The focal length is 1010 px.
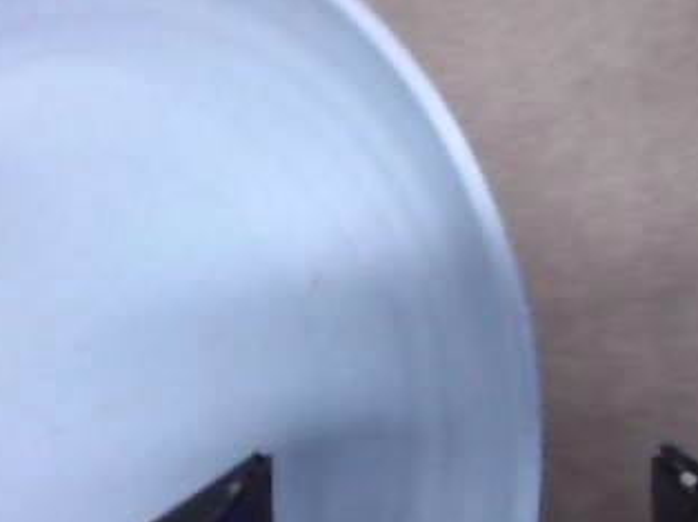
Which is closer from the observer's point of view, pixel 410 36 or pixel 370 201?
pixel 370 201

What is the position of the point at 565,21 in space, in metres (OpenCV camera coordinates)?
(0.074, -0.083, 0.343)

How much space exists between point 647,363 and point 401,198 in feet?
0.60

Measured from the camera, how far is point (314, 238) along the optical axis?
0.530 feet

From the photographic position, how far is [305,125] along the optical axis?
159 millimetres

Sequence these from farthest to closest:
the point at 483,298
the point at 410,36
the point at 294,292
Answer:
the point at 410,36
the point at 294,292
the point at 483,298

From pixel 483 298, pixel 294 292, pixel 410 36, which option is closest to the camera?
pixel 483 298

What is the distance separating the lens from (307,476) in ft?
0.53

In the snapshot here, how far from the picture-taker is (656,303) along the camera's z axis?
0.31m

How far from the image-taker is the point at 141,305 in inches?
6.84

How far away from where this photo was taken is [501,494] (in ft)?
0.44

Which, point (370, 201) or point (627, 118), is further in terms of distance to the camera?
point (627, 118)

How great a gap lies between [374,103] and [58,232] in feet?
0.20

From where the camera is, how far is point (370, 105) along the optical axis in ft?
0.50

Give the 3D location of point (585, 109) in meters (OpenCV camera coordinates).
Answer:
(0.079, -0.051, 0.333)

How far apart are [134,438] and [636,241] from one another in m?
0.19

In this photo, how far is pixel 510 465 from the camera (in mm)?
135

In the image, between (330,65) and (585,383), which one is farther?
(585,383)

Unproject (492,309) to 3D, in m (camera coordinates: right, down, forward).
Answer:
(0.020, 0.007, 0.141)

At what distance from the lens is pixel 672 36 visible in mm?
318

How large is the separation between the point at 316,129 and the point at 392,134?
0.01 meters

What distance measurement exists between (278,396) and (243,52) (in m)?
0.06

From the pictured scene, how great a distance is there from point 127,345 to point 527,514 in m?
0.08
